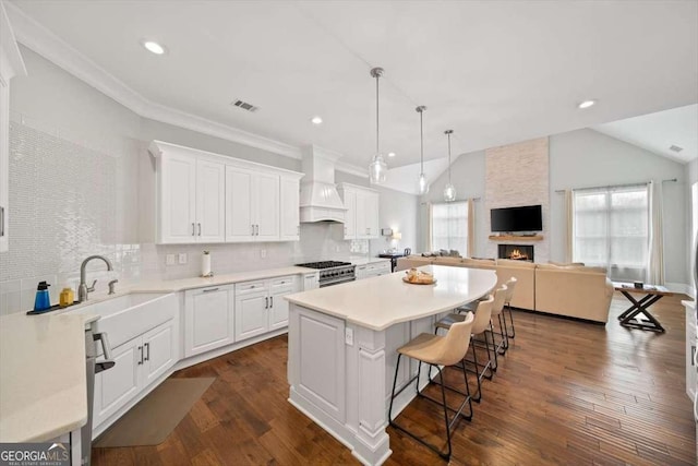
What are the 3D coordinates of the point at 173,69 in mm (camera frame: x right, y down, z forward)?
(-1553, -1452, 2270)

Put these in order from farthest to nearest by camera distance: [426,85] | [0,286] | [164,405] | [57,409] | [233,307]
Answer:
[233,307]
[426,85]
[164,405]
[0,286]
[57,409]

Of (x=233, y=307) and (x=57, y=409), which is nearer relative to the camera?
(x=57, y=409)

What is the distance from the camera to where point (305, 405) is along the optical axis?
2008 millimetres

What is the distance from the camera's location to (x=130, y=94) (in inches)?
103

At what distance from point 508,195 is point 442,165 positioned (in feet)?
7.10

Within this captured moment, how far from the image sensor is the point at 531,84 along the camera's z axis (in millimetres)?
2494

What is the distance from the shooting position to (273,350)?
3074 mm

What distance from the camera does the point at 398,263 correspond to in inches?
232

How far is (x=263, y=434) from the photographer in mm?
1806

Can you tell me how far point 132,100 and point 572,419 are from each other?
488 cm

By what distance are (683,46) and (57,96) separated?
4904mm

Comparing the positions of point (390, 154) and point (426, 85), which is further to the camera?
point (390, 154)

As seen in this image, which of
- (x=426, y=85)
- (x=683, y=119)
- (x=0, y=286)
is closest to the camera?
(x=0, y=286)

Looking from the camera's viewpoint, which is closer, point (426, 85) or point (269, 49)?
point (269, 49)

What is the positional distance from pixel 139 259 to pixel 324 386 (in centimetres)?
241

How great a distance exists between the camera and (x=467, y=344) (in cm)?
173

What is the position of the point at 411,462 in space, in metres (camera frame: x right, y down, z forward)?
(0.39, 1.42, 1.58)

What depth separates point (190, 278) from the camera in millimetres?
3098

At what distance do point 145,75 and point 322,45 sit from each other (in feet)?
5.62

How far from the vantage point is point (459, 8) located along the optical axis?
1.67m

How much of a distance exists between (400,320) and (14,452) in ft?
4.78

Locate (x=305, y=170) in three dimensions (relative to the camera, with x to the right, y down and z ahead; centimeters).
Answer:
(-74, -107, 442)
